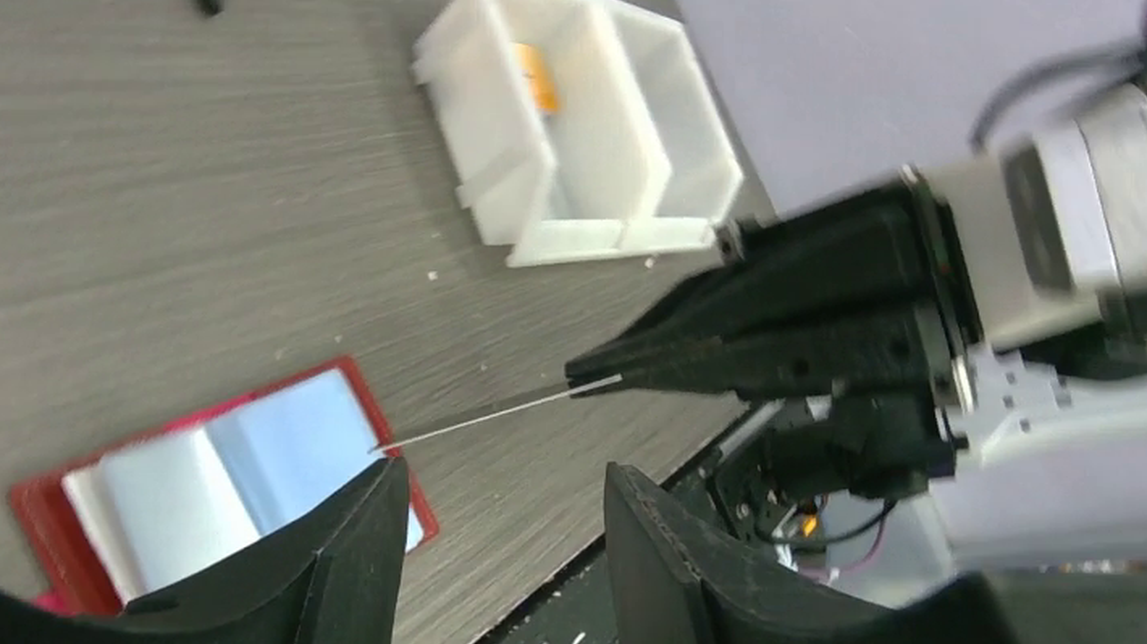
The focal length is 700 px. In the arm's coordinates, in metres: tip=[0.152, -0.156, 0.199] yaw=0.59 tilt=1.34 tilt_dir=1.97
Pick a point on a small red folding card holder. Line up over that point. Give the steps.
Small red folding card holder: at (37, 499)
Spot straight below the gripper: (202, 566)
Offset right in the image ≈ -0.063 m
Offset up in the image ≈ 0.018 m
Image right, in the arm's axes = (cos(yaw), sin(yaw)) = (cos(0.59), sin(0.59)) = (0.831, 0.556)
Image up, in the arm's axes = (-sin(yaw), cos(yaw)) = (-0.556, 0.831)
Move = offset right · image right + offset up · image up = -0.063 · (0.831, 0.556) + 0.018 · (-0.556, 0.831) = (-0.062, -0.020) m
Target = tip + move = (0.152, -0.156) + (-0.062, -0.020) = (0.090, -0.176) m
Distance to move = √((-0.062)² + (-0.020)²) = 0.065 m
Lined up before the move (within 0.02 m)? 0.065 ≥ 0.02, so no
